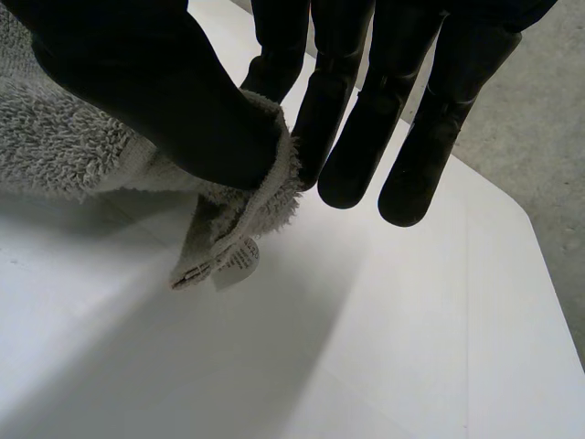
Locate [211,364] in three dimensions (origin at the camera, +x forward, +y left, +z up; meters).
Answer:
(0.150, 0.032, -0.062)

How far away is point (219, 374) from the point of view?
148mm

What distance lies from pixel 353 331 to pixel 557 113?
1.806 ft

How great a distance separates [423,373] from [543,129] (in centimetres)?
52.6

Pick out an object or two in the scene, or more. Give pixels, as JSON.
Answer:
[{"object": "small label", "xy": [239, 260]}]

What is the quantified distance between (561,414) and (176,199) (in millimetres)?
305

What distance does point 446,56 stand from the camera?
0.341ft

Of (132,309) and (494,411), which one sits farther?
(494,411)

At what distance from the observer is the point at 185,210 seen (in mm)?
206

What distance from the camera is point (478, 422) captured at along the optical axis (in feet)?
0.677

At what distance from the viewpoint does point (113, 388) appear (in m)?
0.127

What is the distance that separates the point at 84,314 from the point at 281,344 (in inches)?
3.41

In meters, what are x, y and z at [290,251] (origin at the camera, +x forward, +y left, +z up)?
(0.226, -0.001, -0.022)

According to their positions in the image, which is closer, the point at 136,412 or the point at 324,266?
the point at 136,412

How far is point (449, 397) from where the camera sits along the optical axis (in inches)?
8.17

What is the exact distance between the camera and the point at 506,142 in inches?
23.09

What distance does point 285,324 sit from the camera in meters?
0.183

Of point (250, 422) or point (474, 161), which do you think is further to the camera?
point (474, 161)
